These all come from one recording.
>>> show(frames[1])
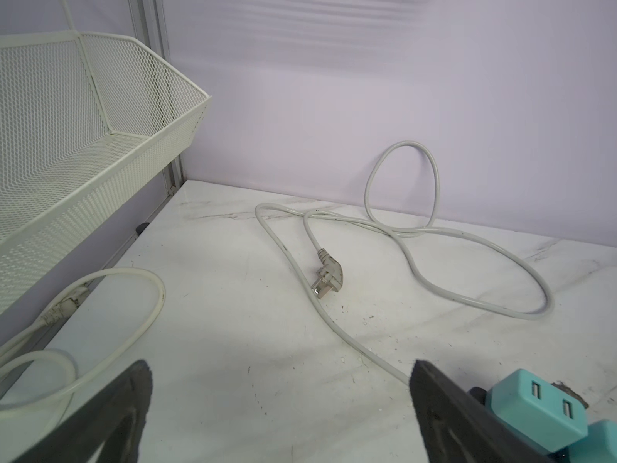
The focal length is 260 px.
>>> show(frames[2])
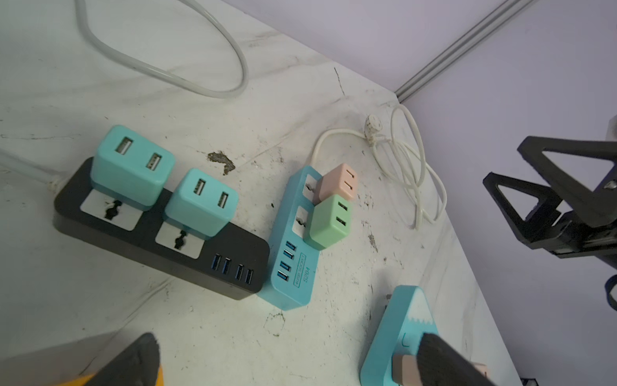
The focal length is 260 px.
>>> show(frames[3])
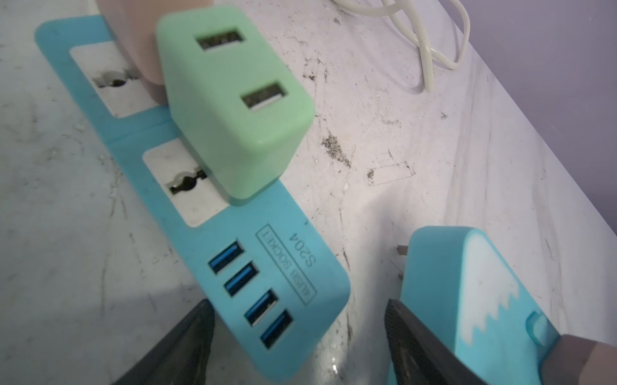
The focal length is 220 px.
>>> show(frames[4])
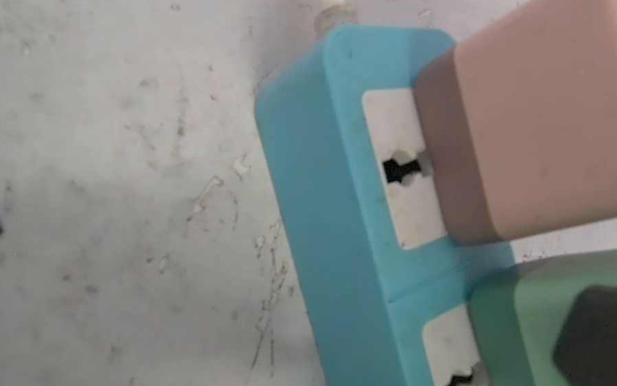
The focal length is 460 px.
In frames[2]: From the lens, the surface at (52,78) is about 21.1 cm away.
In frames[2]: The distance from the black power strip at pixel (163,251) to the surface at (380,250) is 32.6 cm.
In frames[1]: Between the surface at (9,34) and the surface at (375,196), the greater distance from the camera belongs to the surface at (375,196).
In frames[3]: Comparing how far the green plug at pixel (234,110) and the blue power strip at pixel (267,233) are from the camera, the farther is the blue power strip.
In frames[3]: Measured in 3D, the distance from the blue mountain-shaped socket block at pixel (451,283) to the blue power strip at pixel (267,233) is 8.7 cm.
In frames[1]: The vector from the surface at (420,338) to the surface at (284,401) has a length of 16.7 cm.
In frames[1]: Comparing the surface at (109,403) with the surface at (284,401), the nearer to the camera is the surface at (109,403).
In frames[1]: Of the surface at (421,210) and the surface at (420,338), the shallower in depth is the surface at (420,338).
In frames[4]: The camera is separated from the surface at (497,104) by 9.3 cm.
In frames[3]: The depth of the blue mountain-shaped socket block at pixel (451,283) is 10.0 cm.
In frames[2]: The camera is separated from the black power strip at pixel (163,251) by 18.8 cm.
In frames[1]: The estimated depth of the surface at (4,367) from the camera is 21.6 cm.
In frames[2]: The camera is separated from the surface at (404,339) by 31.1 cm.
